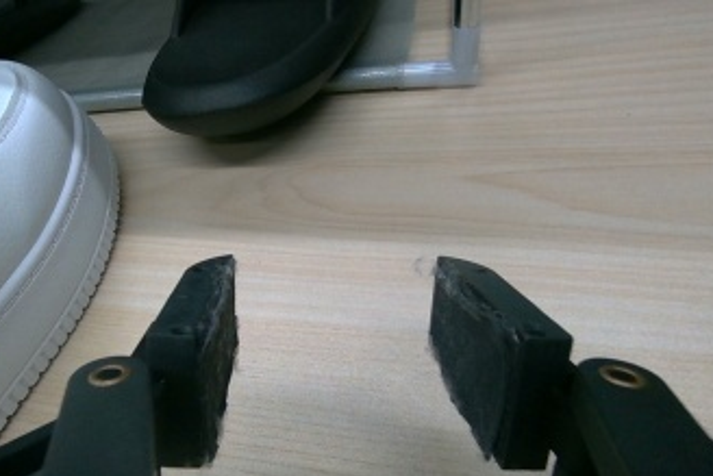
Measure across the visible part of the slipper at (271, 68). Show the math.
Real size: about 8.2 cm
Edges: (151, 68), (338, 68)
Size in the image = 338 - 151 = 187 px
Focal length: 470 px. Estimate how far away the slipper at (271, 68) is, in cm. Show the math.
Depth = focal length * real size / size in the image = 470 * 8.2 / 187 = 20.6 cm
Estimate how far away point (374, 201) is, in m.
0.179
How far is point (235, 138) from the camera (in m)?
0.228
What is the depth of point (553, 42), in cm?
23.0
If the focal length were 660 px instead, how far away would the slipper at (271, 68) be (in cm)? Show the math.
Depth = focal length * real size / size in the image = 660 * 8.2 / 187 = 28.9 cm
